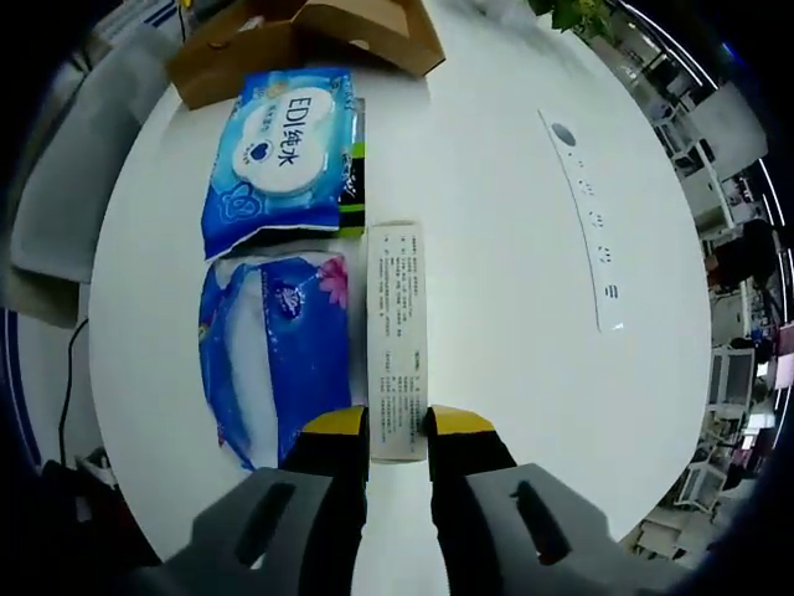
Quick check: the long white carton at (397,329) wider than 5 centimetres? nope
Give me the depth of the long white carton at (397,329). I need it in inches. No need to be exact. about 5 inches
